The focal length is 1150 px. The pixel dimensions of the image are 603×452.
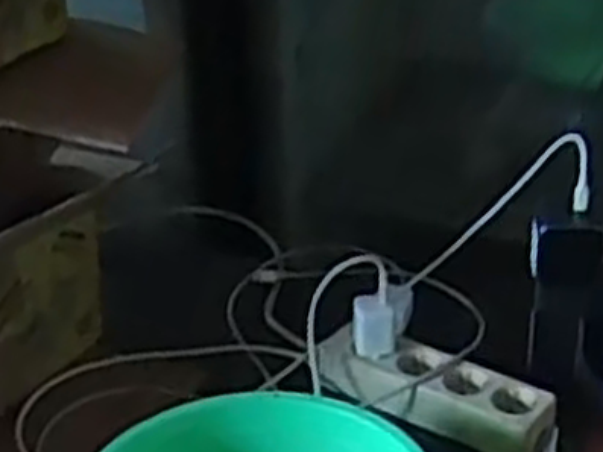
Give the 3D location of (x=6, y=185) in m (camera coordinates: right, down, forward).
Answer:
(-0.240, -0.032, 0.983)

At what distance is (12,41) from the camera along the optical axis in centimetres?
88.5

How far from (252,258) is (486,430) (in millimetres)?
364

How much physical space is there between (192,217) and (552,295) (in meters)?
0.386

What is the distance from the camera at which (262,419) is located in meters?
0.807

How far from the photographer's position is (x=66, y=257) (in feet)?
3.187

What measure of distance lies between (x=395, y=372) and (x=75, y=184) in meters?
0.327

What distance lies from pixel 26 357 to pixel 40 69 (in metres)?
0.235

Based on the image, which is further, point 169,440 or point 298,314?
point 298,314

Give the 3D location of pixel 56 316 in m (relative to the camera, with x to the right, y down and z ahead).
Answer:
(-0.197, 0.074, 0.965)

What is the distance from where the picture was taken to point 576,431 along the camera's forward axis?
922 millimetres

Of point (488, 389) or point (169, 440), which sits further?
point (488, 389)

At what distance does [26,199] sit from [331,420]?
0.354 m

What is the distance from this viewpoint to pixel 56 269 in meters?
0.965

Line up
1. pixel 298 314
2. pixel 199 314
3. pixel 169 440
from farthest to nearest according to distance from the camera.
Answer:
pixel 199 314, pixel 298 314, pixel 169 440

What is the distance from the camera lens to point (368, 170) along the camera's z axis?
1.546 m

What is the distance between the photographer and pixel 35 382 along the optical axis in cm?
94.0

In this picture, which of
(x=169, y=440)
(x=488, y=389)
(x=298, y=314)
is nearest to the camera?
(x=169, y=440)

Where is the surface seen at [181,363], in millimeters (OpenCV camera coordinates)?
(-102, 118, 997)

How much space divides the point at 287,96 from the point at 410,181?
0.234 metres

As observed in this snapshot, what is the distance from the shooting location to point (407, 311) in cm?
102.8

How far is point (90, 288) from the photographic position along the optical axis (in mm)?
1015
